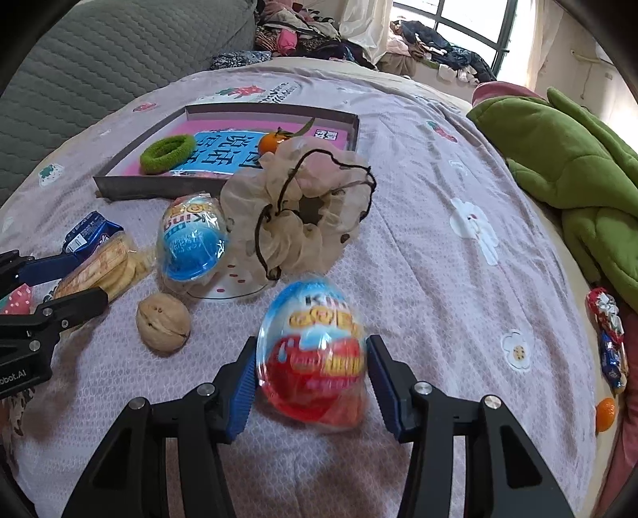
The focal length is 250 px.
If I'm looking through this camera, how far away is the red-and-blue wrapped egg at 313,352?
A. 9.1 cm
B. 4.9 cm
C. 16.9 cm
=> A
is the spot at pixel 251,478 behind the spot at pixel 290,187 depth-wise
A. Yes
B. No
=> B
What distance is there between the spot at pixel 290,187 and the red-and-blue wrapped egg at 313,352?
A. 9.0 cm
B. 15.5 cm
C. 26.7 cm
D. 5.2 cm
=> A
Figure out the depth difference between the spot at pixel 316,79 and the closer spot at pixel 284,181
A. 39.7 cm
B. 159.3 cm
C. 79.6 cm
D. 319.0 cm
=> A
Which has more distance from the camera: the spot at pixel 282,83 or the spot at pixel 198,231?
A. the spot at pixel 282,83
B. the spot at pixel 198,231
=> A
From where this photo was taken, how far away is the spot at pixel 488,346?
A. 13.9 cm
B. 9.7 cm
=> A
